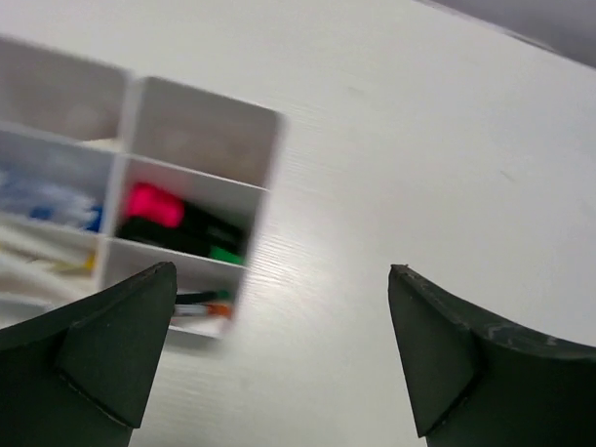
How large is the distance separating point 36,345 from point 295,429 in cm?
29.6

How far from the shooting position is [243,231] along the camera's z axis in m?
0.336

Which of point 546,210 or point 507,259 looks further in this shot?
point 546,210

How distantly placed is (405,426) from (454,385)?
11.78 inches

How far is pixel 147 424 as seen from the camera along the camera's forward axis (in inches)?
11.74

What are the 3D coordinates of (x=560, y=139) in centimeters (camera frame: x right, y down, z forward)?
(33.8, -10.9, 49.4)

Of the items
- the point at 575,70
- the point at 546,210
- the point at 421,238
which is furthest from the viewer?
the point at 575,70

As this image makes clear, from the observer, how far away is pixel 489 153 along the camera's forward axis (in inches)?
18.08

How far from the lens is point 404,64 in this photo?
0.470 m

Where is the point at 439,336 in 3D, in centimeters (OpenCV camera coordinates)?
(3.6, 2.9, 9.7)

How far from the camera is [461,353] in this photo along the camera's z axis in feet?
0.274

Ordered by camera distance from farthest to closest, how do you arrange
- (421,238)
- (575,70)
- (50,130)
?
(575,70) → (421,238) → (50,130)

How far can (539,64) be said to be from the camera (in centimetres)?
52.6

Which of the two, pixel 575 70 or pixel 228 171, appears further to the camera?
pixel 575 70

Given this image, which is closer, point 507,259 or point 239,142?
point 239,142

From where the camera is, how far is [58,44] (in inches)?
14.83

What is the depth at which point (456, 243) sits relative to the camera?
0.411 m

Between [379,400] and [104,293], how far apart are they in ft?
0.995

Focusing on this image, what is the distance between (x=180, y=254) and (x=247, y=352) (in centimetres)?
12.6

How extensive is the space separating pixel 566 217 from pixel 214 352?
0.431 meters

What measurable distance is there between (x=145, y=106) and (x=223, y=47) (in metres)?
0.204

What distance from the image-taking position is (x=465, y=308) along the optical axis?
0.317ft

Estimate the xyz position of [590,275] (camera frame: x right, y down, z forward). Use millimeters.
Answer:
(337, 60, 439)
